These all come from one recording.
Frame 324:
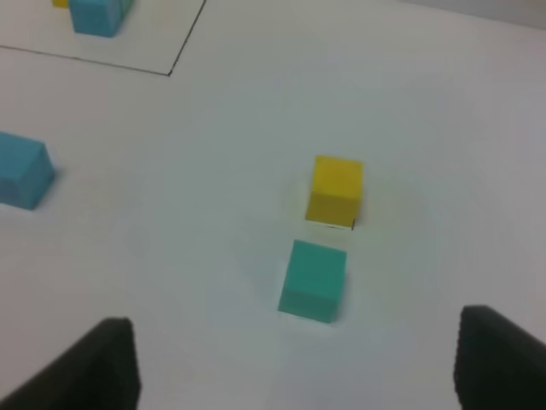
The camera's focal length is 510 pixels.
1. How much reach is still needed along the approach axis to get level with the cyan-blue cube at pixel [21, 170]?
Around 26.9 cm
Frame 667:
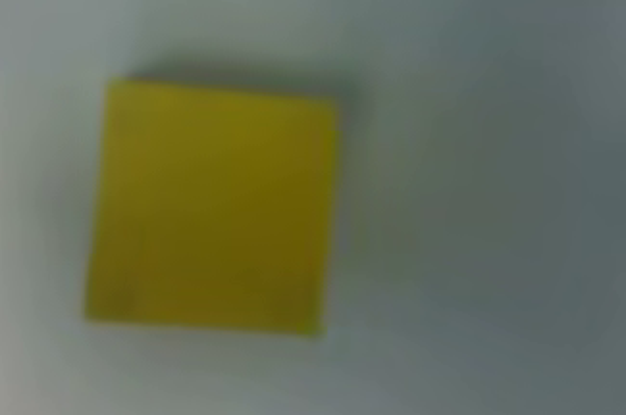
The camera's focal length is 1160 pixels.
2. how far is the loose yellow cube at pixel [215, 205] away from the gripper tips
Around 7.0 cm
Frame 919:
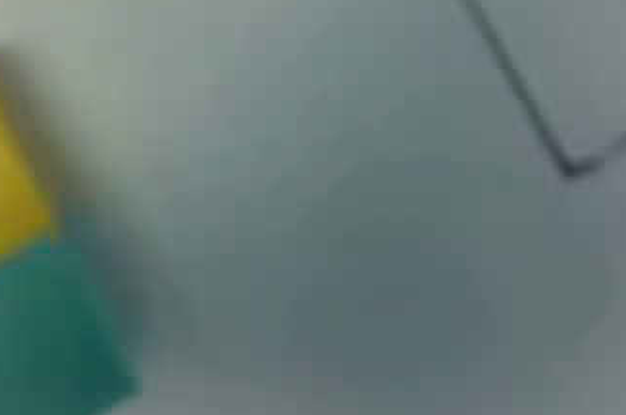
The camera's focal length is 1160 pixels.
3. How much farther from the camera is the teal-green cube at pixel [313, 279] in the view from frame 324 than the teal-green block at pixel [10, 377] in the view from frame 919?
13.3 cm
